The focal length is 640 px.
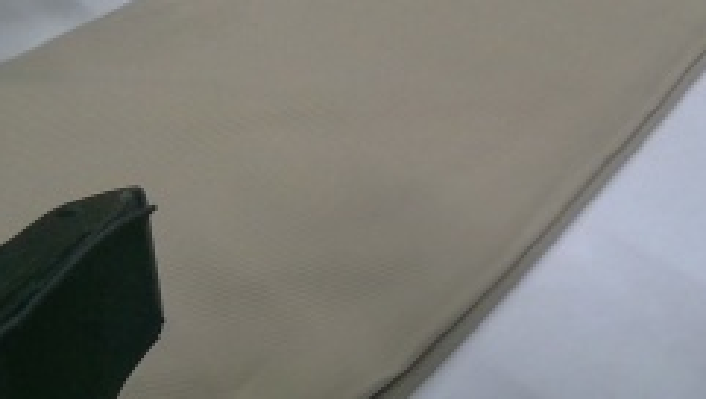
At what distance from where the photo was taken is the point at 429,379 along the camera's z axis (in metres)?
0.129

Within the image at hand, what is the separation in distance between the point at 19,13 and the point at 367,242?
0.184 m

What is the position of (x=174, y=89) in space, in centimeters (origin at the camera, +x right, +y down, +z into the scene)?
(-5.6, -3.5, 20.8)

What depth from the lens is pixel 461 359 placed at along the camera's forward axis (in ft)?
0.431

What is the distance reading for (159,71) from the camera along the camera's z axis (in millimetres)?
216

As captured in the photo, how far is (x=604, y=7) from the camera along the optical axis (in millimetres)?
210

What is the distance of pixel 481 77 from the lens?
0.191 meters

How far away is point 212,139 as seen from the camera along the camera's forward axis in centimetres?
18.8

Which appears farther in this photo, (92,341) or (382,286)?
(382,286)

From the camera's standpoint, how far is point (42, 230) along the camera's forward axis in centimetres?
7.8

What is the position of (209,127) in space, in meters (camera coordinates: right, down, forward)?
(-0.042, -0.021, 0.192)

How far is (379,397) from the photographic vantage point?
0.128 m

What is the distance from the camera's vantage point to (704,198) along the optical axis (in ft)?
0.497

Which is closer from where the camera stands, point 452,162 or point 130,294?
point 130,294

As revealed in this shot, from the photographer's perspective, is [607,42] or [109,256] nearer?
[109,256]

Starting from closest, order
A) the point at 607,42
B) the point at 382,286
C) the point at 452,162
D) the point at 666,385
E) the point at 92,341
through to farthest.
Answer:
the point at 92,341 → the point at 666,385 → the point at 382,286 → the point at 452,162 → the point at 607,42

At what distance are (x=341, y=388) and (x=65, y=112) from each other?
13.3 centimetres

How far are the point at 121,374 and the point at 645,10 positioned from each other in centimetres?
20.0

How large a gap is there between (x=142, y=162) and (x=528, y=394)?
0.122 metres

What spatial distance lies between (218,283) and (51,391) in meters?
0.086

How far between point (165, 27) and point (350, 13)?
67 mm

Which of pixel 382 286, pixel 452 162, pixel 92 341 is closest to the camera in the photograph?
pixel 92 341

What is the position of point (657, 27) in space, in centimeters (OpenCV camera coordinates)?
(10.0, -5.7, 20.0)
